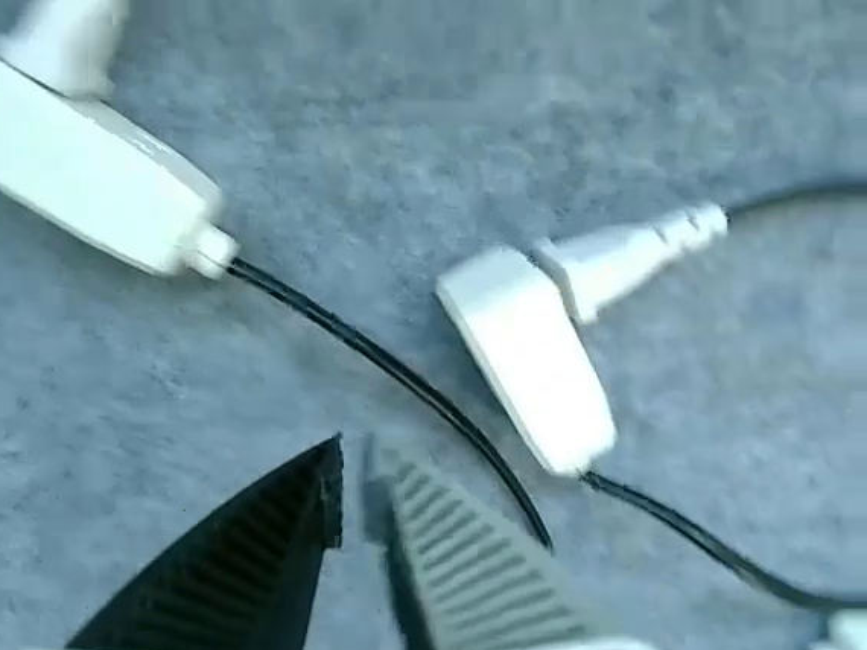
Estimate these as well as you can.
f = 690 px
* **the white plug near (x=504, y=305) width, estimated:** 2.1 cm
* **the white plug near (x=504, y=305) length:** 5.4 cm
